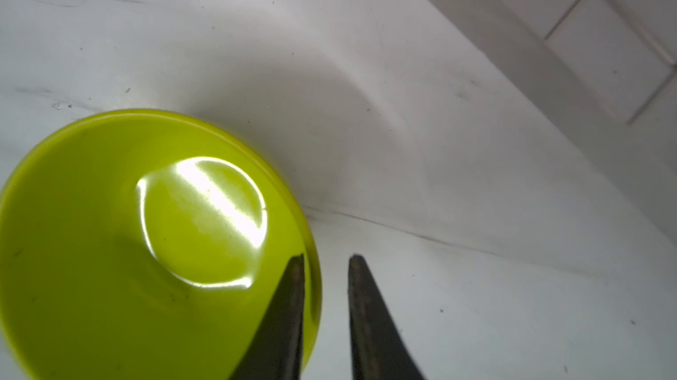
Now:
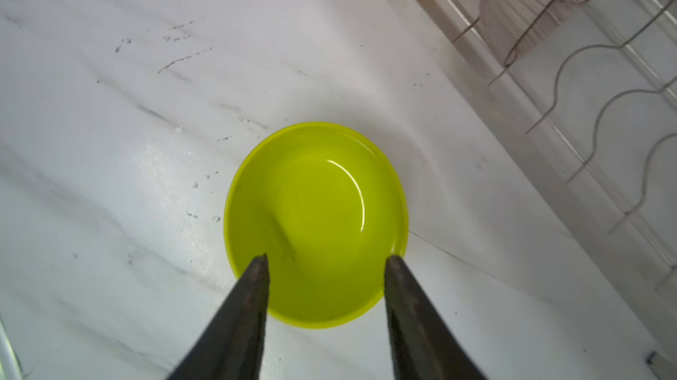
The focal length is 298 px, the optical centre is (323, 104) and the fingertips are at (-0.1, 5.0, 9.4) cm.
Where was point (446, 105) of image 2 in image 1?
out of view
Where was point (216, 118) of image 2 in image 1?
[18, 112]
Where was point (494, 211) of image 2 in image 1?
[491, 161]
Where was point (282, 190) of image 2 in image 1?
[143, 209]
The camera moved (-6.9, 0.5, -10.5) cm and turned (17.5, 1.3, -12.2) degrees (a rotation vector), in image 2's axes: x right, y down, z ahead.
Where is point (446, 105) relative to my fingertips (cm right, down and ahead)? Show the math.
In image 1: out of view, so can't triangulate
Depth ≈ 24.8 cm
Right of the camera = (x − centre x) × depth ÷ focal length = (446 − 323) × 24.8 ÷ 298 = 10.2 cm
Down from the camera = (y − centre y) × depth ÷ focal length = (105 − 104) × 24.8 ÷ 298 = 0.1 cm
Offset = (right, down, depth) − fingertips = (10.2, 0.1, 24.8) − (-0.1, 5.0, 9.4) = (10.3, -4.9, 15.4) cm
Would closing now pinch that exact spot? no
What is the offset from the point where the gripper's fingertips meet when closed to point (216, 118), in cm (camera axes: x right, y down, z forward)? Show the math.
In image 1: (18, 112)
Lens distortion: small
Without the rotation = (18, 112) rotated by (-17.5, -1.3, 12.2) degrees = (-8, 137)
Shift in x = -8 − 216 = -224 px
Pixels from centre = -8 − 323 = -331 px
Depth = (focal length × move right − pixels from centre × move ahead) ÷ shift = (298 × (-6.9) − (-331) × (-10.5)) ÷ (-224) = (-2056.2 − 3475.5) ÷ (-224) = -5531.7 ÷ (-224) = 24.7 cm
Right of the camera = (x − centre x) × depth ÷ focal length = (216 − 323) × 24.7 ÷ 298 = -8.9 cm
Down from the camera = (y − centre y) × depth ÷ focal length = (118 − 104) × 24.7 ÷ 298 = 1.2 cm
Offset = (right, down, depth) − fingertips = (-8.9, 1.2, 24.7) − (-0.1, 5.0, 9.4) = (-8.8, -3.8, 15.3) cm
Would closing now pinch that exact spot? no
